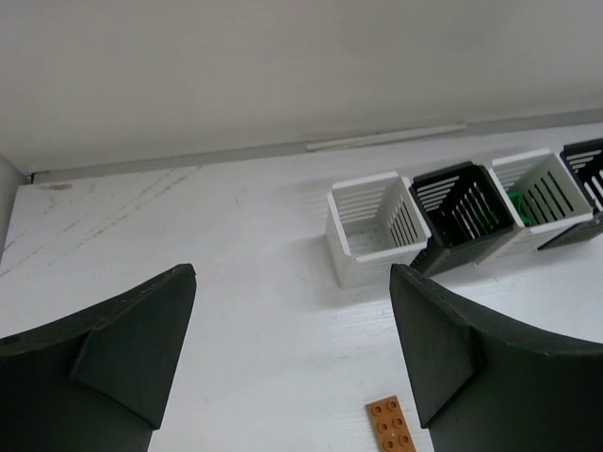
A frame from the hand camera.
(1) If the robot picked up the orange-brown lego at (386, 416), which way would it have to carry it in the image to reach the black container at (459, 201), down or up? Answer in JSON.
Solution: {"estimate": "up"}
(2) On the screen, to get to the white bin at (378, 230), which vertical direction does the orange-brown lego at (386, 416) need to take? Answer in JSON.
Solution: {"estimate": "up"}
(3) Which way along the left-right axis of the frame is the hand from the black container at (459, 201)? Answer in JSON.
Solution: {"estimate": "left"}
